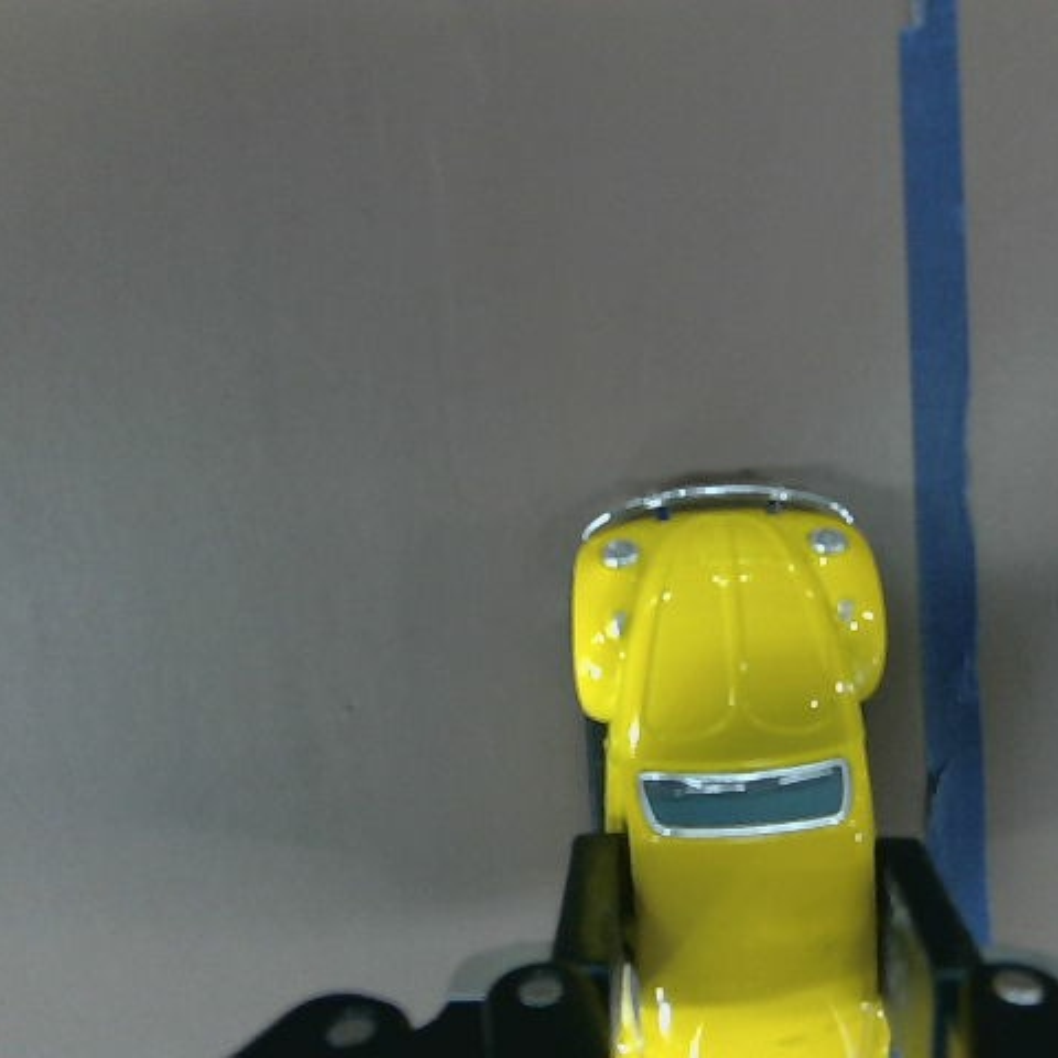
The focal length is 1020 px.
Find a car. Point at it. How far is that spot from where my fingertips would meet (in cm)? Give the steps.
Where the fingertips would meet: pixel (746, 899), depth ≈ 16.0 cm
Car: pixel (728, 600), depth ≈ 15.1 cm
Ahead = object depth - fingertip depth = 15.1 - 16.0 = -0.9 cm
Right of the fingertips ≈ -0.3 cm
Down from the fingertips ≈ -4.7 cm
Total distance = √(ahead² + right² + down²) = √((-0.9)² + (-0.3)² + (-4.7)²) = 4.8 cm
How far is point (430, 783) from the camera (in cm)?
17.2
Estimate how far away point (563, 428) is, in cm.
16.7
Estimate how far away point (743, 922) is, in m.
0.135
